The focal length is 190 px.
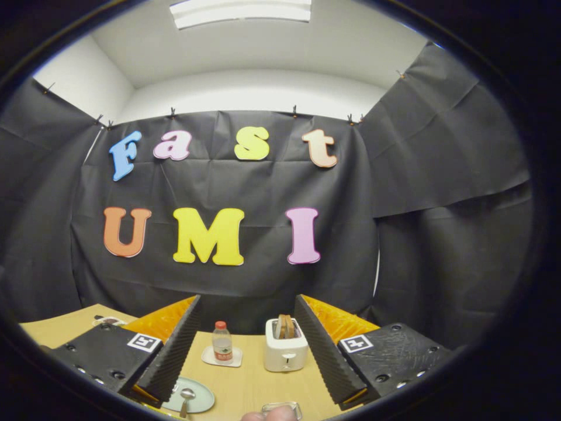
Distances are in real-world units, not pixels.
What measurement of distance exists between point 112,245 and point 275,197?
91.1 cm

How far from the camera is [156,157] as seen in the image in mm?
820

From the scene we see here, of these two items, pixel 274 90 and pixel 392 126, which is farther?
pixel 274 90

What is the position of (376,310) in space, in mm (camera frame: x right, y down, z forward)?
(495, 546, 705)

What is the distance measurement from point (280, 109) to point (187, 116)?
22.96 inches

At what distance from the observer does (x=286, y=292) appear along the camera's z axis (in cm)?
79.4

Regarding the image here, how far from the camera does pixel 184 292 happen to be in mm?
708

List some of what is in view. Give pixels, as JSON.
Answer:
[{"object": "metal spoon", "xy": [186, 397]}, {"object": "pale wooden table", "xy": [253, 386]}]

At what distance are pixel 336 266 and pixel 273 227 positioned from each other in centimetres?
38.0

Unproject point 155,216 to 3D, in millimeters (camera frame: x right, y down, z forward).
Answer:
(-595, 29, 762)

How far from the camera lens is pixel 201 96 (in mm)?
1028

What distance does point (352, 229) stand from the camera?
2.821ft

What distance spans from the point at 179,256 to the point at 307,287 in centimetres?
61.8

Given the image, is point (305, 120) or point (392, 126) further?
point (305, 120)

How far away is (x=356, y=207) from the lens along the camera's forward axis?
0.883 m

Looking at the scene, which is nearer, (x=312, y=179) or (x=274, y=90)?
(x=312, y=179)

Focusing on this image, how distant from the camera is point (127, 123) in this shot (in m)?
0.826

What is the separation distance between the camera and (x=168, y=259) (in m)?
0.729
